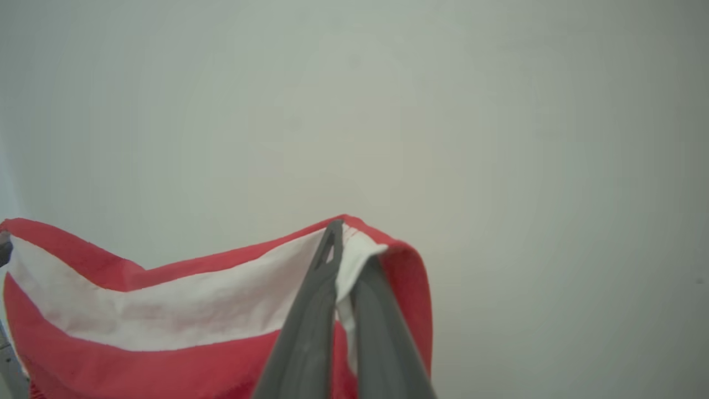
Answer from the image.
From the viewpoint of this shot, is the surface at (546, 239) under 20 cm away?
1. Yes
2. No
2.

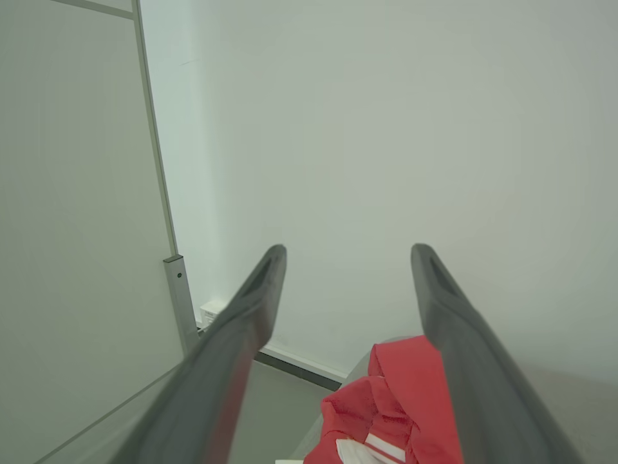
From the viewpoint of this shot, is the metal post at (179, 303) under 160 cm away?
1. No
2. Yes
2.

